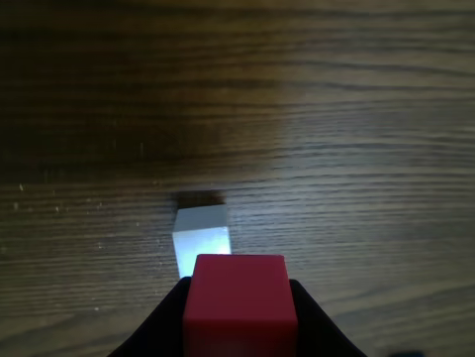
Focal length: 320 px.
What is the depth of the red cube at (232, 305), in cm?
7.5
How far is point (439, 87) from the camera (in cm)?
16.1
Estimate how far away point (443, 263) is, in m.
0.194
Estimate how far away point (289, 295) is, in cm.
8.0
